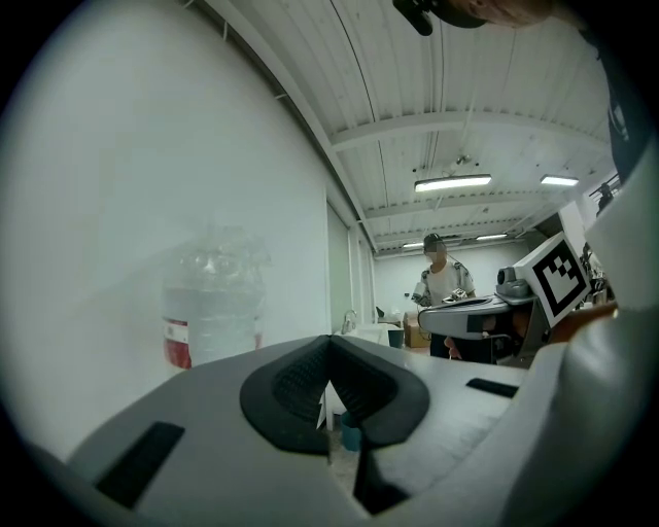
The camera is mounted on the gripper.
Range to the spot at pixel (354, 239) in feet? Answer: About 10.8 ft
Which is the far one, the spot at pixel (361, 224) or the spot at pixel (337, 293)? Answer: The spot at pixel (361, 224)
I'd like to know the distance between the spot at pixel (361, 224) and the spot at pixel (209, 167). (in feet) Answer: About 11.6 ft
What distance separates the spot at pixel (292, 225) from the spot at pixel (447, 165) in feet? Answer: About 8.1 ft
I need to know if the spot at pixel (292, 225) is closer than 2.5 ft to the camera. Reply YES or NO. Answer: NO
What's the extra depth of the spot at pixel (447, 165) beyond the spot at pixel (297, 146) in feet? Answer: About 2.0 ft
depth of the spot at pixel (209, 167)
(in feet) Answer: About 1.5 ft
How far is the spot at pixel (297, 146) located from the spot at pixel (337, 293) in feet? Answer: About 5.9 ft
